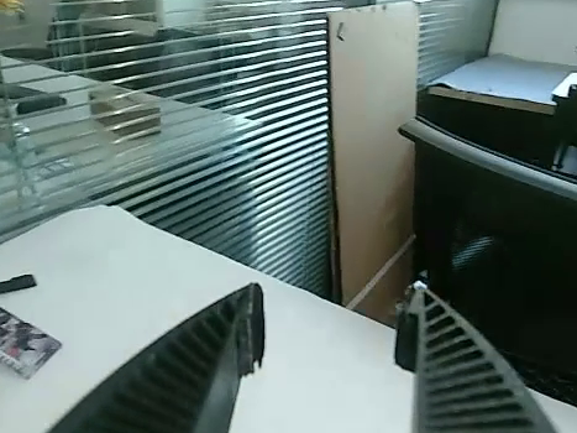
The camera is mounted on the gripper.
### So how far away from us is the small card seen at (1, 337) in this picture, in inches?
about 21.1 inches

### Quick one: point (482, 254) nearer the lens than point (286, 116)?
yep

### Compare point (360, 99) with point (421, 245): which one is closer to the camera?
point (360, 99)

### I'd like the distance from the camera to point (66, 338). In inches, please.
about 22.2 inches

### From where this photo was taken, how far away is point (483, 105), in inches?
about 56.0 inches

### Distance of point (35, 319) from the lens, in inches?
about 23.3 inches

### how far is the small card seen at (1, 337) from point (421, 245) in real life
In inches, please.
about 46.3 inches

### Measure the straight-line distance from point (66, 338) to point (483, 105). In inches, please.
about 46.9 inches

